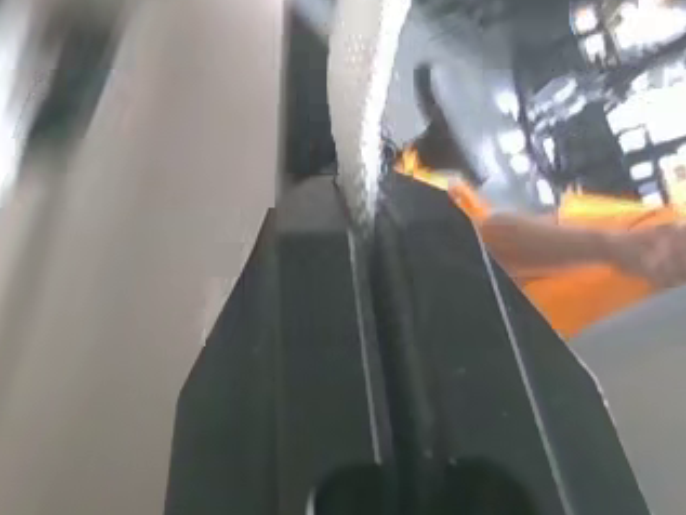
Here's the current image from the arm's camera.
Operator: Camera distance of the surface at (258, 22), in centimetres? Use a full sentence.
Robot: The surface at (258, 22) is at a depth of 28.8 cm.
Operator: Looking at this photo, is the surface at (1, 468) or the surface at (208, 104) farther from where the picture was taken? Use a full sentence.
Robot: From the camera's viewpoint, the farther of the surface at (1, 468) and the surface at (208, 104) is the surface at (208, 104).
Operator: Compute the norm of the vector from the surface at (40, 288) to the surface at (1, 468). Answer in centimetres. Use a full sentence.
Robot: The 3D distance between the surface at (40, 288) and the surface at (1, 468) comes to 3.5 cm.
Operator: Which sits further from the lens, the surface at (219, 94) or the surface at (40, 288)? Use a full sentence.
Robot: In terms of distance to the camera, between the surface at (40, 288) and the surface at (219, 94) the larger belongs to the surface at (219, 94).
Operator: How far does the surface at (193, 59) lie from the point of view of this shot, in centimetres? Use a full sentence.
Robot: The depth of the surface at (193, 59) is 24.1 cm.
